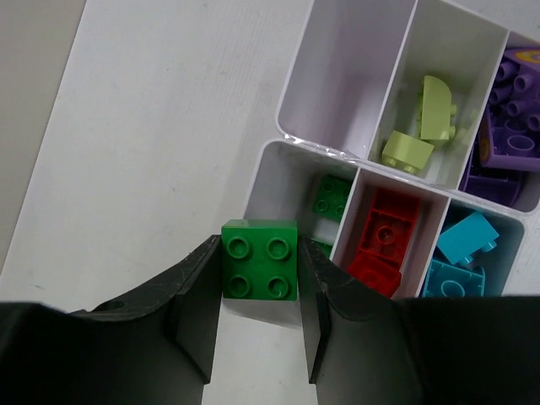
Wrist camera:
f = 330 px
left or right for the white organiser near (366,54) Right.
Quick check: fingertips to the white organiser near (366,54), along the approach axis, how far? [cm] 16.1 cm.
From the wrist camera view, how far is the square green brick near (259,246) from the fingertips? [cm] 1.2 cm.
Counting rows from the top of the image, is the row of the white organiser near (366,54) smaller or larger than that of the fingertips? Smaller.
